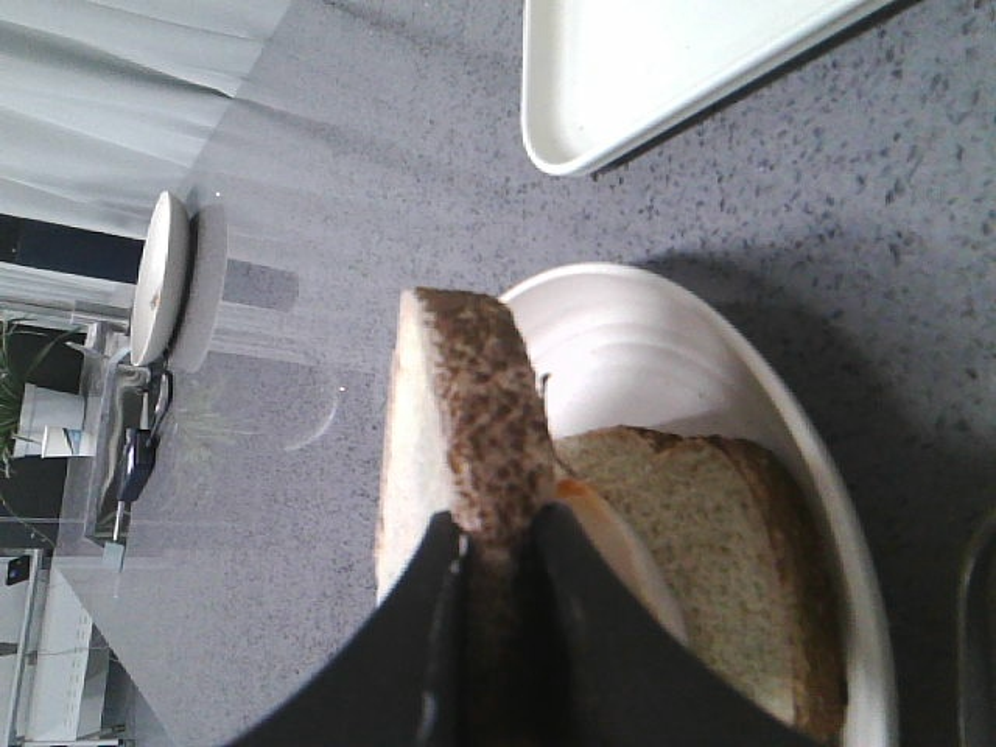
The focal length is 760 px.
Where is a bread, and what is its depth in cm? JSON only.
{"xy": [718, 512], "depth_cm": 16.3}
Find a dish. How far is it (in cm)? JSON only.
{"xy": [167, 273], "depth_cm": 88.2}
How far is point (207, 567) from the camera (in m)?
0.602
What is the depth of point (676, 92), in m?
0.220
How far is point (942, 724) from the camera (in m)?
0.140
